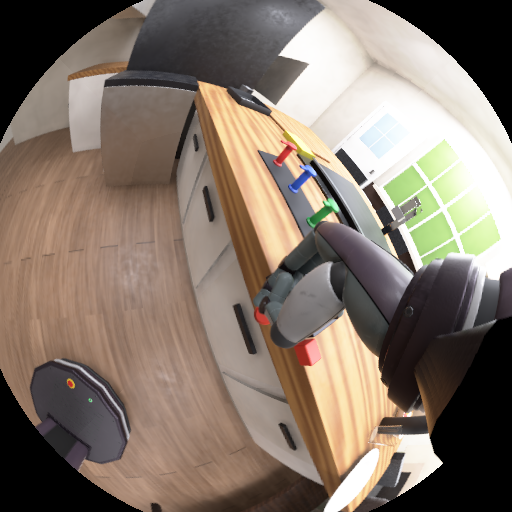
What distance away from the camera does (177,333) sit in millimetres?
871

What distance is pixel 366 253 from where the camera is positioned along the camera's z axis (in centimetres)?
6.7

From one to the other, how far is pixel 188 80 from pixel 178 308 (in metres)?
1.50

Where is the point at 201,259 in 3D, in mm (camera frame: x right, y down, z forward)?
(-253, 16, 755)

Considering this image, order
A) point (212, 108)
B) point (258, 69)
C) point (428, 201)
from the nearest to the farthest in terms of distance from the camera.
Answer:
point (212, 108)
point (258, 69)
point (428, 201)

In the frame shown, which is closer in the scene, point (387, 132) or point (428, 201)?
point (428, 201)

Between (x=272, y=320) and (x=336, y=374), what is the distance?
268 millimetres

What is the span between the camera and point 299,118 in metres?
2.30

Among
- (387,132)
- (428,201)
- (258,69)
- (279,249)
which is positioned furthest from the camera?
(387,132)

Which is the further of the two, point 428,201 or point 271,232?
point 428,201

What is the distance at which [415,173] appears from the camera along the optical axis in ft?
4.16

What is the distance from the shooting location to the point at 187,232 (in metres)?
0.95

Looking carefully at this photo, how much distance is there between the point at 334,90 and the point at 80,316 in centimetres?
424.2

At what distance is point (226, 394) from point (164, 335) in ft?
1.81

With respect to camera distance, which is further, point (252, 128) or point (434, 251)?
point (434, 251)

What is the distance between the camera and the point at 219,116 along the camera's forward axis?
463 millimetres

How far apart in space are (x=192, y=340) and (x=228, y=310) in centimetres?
55.3

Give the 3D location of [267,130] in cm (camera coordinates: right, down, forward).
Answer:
(5.1, -56.1, 60.8)

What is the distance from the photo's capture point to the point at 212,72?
2.358ft

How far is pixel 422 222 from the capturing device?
1.33m

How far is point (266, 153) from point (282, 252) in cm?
34.8

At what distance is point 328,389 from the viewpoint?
8.71 inches

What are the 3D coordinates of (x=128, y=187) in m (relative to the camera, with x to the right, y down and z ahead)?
(-1.077, -0.578, 1.054)
